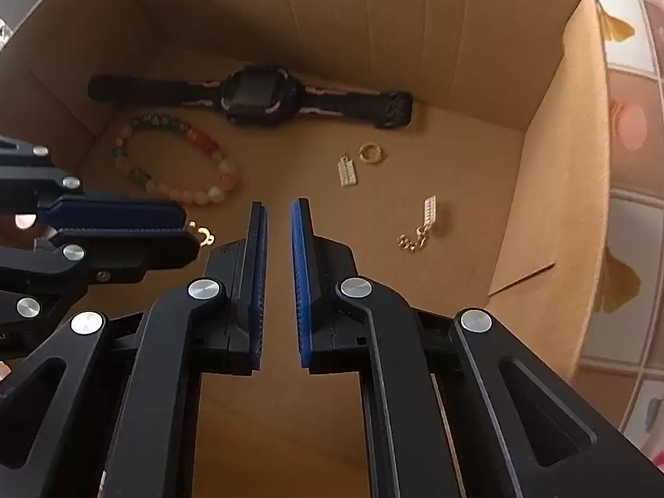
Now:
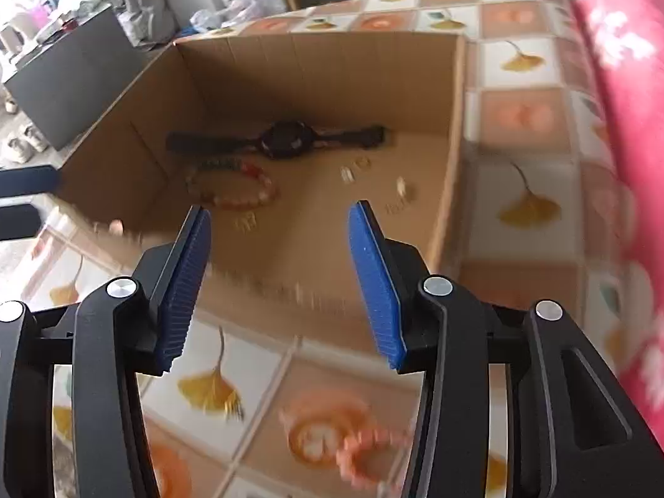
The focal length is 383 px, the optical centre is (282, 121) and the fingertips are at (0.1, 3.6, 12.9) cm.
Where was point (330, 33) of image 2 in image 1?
out of view
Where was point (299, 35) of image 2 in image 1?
out of view
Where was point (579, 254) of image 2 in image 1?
[642, 355]
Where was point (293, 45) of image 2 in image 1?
out of view
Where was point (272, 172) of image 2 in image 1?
[234, 151]
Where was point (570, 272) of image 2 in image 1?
[626, 381]
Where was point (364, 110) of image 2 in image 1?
[381, 64]
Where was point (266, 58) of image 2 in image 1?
out of view
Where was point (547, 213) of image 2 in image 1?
[624, 290]
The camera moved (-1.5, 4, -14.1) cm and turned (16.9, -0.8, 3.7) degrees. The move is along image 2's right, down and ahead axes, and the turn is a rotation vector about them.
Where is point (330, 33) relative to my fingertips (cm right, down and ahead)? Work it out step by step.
Same point in image 1: out of view, so can't triangulate
Estimated depth ~ 31.8 cm
Right of the camera ~ 4.1 cm
Down from the camera ~ -7.5 cm
From the fingertips = (right, down, depth) - fingertips = (4.1, -7.5, 31.8) - (0.1, 3.6, 12.9) = (4.0, -11.1, 18.9) cm
Between the fingers? no
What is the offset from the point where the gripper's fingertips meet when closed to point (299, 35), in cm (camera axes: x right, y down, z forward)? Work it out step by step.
Same point in image 1: out of view, so can't triangulate
Estimated depth ~ 33.3 cm
Right of the camera ~ 1.5 cm
Down from the camera ~ -7.7 cm
From the fingertips = (right, down, depth) - fingertips = (1.5, -7.7, 33.3) - (0.1, 3.6, 12.9) = (1.4, -11.3, 20.4) cm
Between the fingers? no
